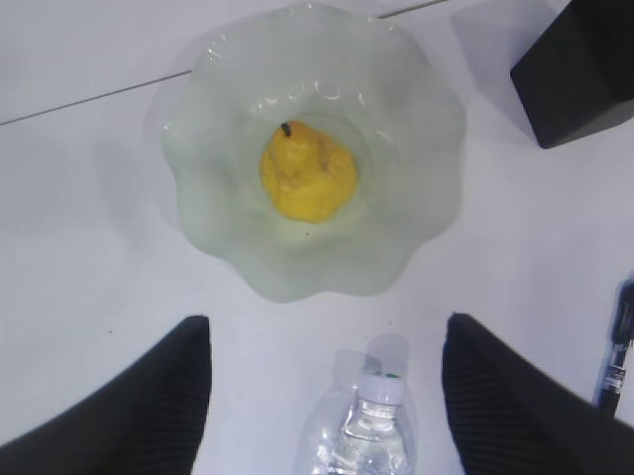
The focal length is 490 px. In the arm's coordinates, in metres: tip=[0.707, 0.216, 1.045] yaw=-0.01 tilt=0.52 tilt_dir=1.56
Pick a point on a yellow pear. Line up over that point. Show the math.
Yellow pear: at (307, 177)
Where the gripper would land: (320, 313)
Error right in the picture ≈ -0.010 m
Error up in the picture ≈ 0.093 m
Picture right, in the arm's axes = (cos(yaw), sin(yaw)) = (cos(-0.01), sin(-0.01)) = (1.000, -0.010)
Picture up, in the arm's axes = (-sin(yaw), cos(yaw)) = (0.010, 1.000)
Move = error right · picture right + error up · picture up = -0.010 · (1.000, -0.010) + 0.093 · (0.010, 1.000) = (-0.009, 0.093) m
New position = tip + move = (0.707, 0.216) + (-0.009, 0.093) = (0.698, 0.309) m
Length of the move = √((-0.009)² + 0.093²) = 0.093 m
Lined up before the move (within 0.02 m)? 0.093 ≥ 0.02, so no
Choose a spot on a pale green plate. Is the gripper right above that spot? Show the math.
Pale green plate: at (397, 238)
Where the gripper would land: (320, 313)
Error right in the picture ≈ 0.055 m
Error up in the picture ≈ 0.056 m
Picture right, in the arm's axes = (cos(yaw), sin(yaw)) = (cos(-0.01), sin(-0.01)) = (1.000, -0.010)
Picture up, in the arm's axes = (-sin(yaw), cos(yaw)) = (0.010, 1.000)
Move = error right · picture right + error up · picture up = 0.055 · (1.000, -0.010) + 0.056 · (0.010, 1.000) = (0.056, 0.055) m
New position = tip + move = (0.707, 0.216) + (0.056, 0.055) = (0.763, 0.271) m
Length of the move = √(0.056² + 0.055²) = 0.078 m
Lined up (within 0.02 m)? 0.078 ≥ 0.02, so no
